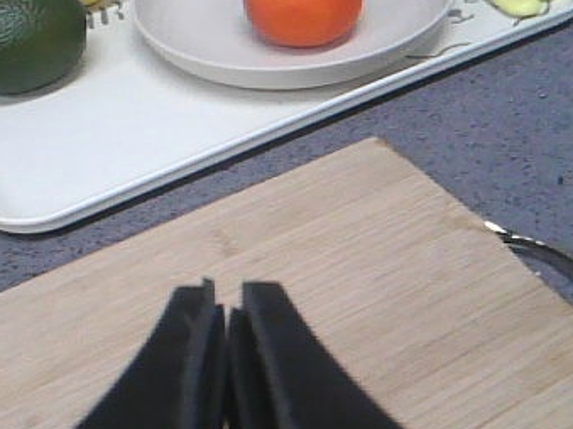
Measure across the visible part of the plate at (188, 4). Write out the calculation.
Real size ≈ 19.0 cm
Edge pixels: (134, 5), (450, 5)
Apparent size = 450 - 134 = 316 px
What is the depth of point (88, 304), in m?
0.330
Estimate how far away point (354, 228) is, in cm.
35.0
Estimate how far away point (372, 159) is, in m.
0.385
